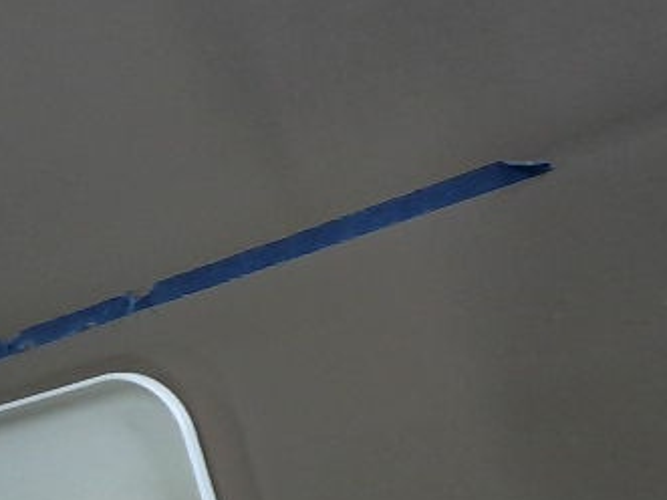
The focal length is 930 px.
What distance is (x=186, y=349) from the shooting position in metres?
0.420

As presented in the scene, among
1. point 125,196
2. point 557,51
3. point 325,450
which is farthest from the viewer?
point 125,196

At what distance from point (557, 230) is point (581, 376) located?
5.6 cm

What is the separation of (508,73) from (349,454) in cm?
17.0

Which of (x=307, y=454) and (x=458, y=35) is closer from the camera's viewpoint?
(x=458, y=35)

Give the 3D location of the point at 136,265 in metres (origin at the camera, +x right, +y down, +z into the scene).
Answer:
(-0.088, 0.007, 0.427)

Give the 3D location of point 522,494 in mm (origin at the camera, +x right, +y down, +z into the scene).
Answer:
(75, 97, 362)

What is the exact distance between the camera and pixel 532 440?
359mm

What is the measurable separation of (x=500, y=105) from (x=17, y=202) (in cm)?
23.5

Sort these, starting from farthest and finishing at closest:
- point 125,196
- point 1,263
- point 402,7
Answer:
point 1,263, point 125,196, point 402,7

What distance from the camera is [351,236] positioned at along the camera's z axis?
1.255 feet

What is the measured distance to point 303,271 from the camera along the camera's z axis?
39.3cm

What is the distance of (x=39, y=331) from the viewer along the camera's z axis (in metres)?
0.453

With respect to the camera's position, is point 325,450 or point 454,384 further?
point 325,450

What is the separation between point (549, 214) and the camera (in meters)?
0.349

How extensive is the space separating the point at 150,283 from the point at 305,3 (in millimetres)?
141

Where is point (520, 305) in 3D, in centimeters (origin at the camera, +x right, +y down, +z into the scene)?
(7.3, 2.1, 35.6)

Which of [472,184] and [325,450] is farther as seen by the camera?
[325,450]

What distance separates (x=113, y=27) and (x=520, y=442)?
0.817ft

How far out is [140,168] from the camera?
42.2 centimetres

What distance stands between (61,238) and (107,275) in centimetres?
2.9

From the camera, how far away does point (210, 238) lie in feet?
1.345

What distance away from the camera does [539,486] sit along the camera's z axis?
1.179 feet
